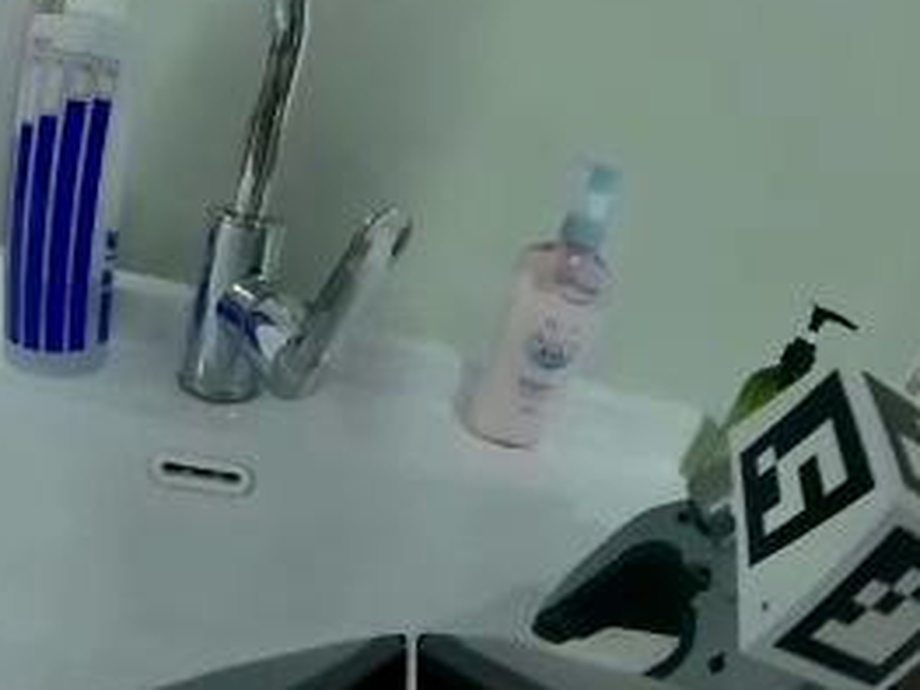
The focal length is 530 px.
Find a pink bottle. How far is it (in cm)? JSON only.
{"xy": [554, 313], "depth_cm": 32.0}
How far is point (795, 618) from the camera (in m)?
0.123
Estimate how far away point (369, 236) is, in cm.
22.9
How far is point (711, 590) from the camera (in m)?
0.198
